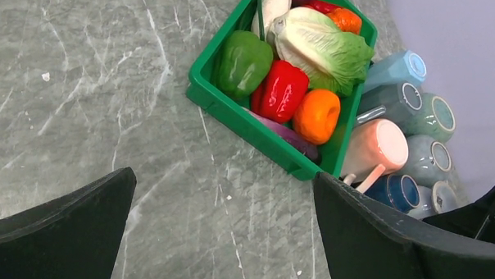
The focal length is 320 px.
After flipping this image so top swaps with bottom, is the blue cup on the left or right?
right

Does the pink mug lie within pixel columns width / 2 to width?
yes

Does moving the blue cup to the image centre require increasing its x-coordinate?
no

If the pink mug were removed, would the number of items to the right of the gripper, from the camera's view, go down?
yes

